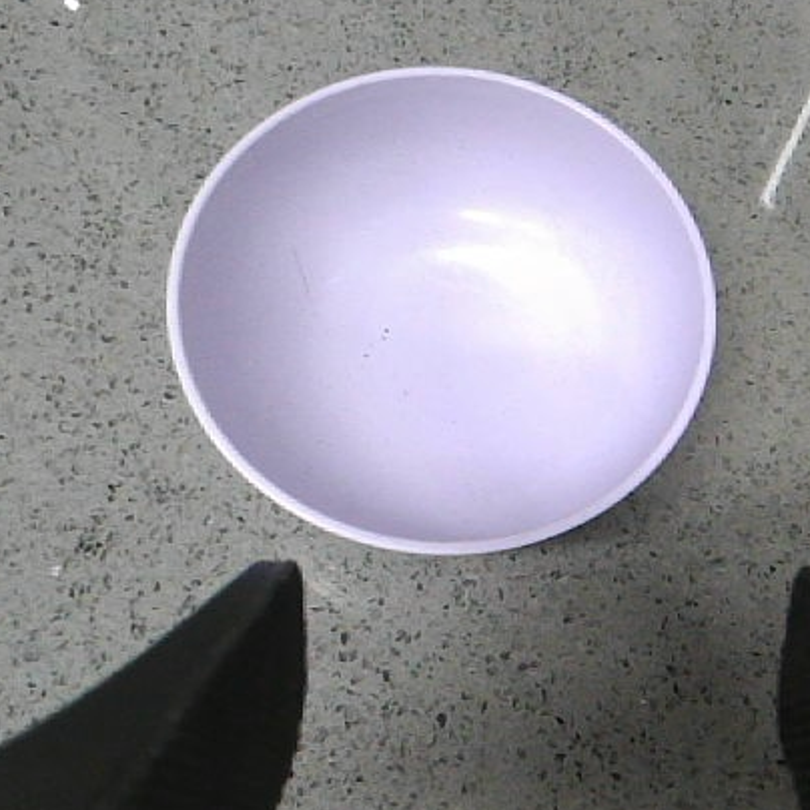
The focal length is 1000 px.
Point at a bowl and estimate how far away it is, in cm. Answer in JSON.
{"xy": [440, 319], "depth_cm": 29.4}
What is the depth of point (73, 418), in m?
0.282
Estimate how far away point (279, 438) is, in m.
0.247
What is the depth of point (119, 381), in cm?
28.7
